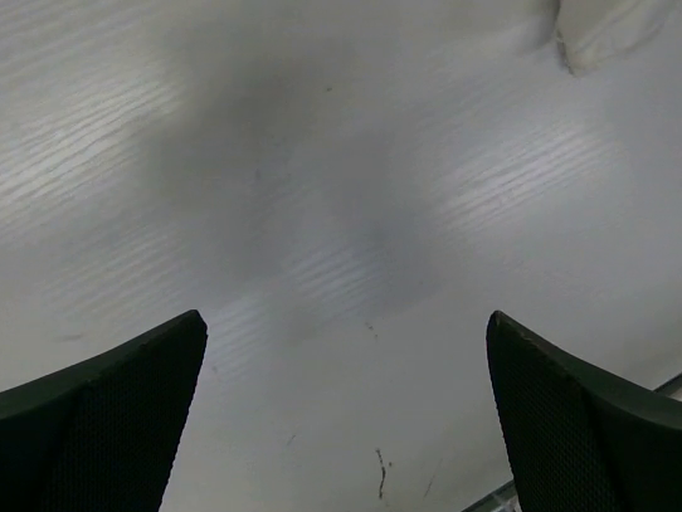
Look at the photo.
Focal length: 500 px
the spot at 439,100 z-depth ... 240 mm
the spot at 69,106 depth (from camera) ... 205 mm
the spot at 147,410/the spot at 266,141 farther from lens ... the spot at 266,141
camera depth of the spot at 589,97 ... 258 mm
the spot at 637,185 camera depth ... 284 mm
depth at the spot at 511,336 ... 120 mm
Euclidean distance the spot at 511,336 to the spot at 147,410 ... 87 mm
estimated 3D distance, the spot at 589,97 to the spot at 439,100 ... 87 mm
